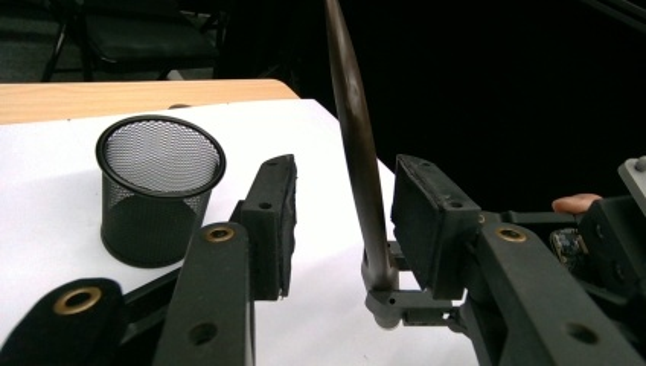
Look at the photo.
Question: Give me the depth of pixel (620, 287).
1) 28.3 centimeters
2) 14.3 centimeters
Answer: 2

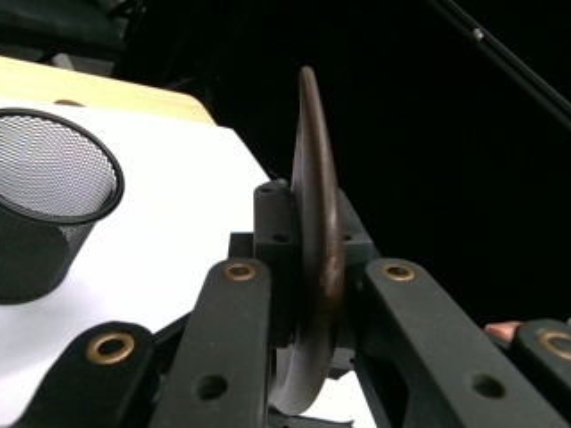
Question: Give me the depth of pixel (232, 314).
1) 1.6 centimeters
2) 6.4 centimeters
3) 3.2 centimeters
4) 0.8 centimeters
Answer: 2

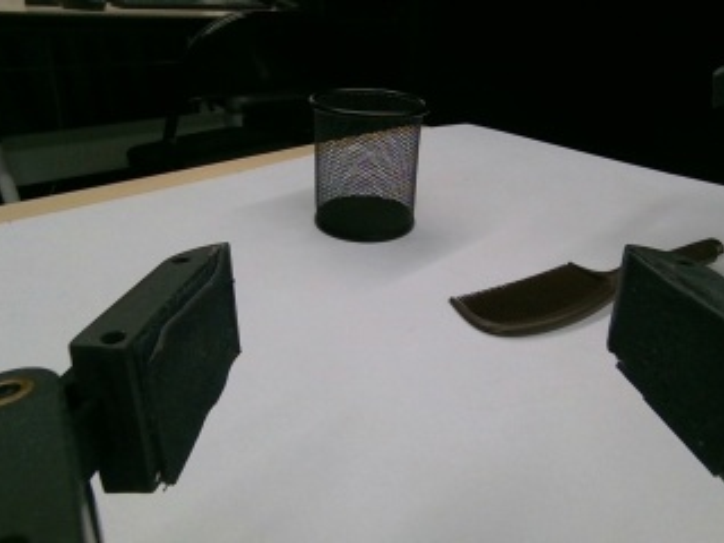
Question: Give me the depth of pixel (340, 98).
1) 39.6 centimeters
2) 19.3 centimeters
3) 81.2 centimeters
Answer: 1

